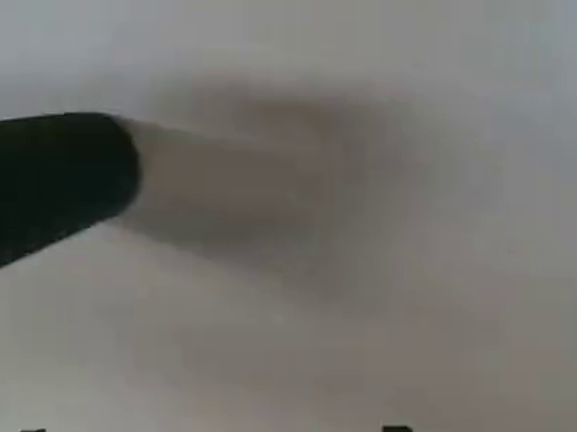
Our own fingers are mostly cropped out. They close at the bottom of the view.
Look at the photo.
Measure the sideways offset of the ribbed black vase from the jaws. Report lengths in inches. Left 5.5 inches.
Looking at the wrist camera feed, what's the up/down separation between the ribbed black vase and the gripper's pointing line (inches)? Up 2.4 inches.
the depth at the ribbed black vase (inches)? About 13.7 inches.
